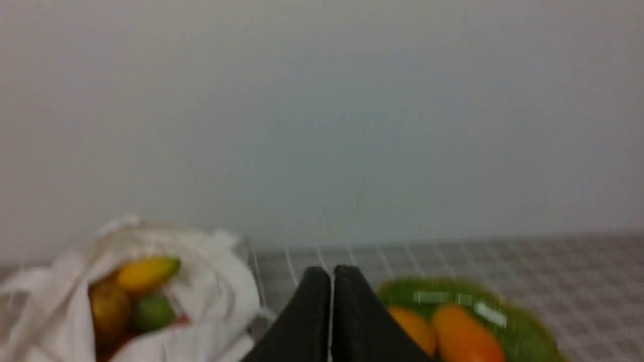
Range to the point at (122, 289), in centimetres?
39.2 centimetres
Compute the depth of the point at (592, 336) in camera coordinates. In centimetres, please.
59.7 centimetres
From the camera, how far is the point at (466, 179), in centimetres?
67.3 centimetres
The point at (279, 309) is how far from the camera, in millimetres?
560 millimetres
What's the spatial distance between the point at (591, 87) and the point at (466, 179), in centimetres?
20.4 centimetres
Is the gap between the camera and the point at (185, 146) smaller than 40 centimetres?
No
